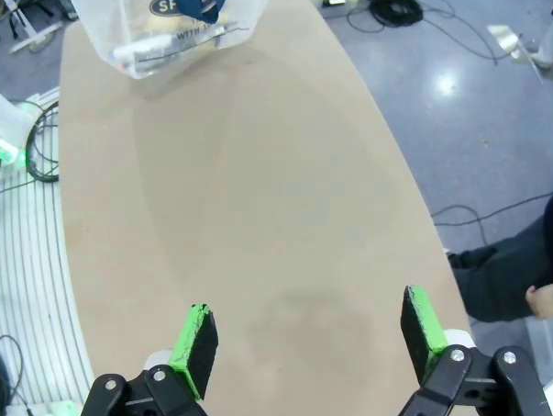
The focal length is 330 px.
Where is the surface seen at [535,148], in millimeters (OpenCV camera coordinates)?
(1570, -375, 1563)

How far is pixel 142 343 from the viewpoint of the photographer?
44.3 centimetres

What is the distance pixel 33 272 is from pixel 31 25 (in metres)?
2.529

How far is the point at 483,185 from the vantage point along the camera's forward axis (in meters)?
1.490

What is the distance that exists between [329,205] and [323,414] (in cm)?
31.6

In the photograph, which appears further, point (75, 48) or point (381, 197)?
point (75, 48)

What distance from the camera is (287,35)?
0.620 meters

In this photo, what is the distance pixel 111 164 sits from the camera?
53.3 centimetres

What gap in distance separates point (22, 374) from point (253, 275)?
631 mm

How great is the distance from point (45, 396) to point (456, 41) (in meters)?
2.605

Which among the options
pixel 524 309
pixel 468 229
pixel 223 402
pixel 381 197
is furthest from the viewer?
pixel 468 229

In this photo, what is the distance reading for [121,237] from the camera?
0.494 m

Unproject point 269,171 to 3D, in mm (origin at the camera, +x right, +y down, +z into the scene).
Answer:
(-12, -58, 526)

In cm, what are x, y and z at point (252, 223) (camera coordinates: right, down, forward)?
(-3.6, 2.3, 50.0)

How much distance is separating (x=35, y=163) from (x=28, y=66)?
180.9cm

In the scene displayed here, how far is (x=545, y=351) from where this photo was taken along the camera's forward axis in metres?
1.184

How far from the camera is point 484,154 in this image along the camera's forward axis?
5.056ft

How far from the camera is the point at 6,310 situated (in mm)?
585

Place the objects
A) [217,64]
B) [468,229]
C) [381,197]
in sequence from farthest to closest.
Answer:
[468,229] > [217,64] > [381,197]

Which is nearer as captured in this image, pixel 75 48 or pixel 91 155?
pixel 91 155

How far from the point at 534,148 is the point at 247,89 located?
6.229 ft

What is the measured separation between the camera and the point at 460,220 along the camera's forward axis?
1438 millimetres

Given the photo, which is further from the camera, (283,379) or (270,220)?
(270,220)
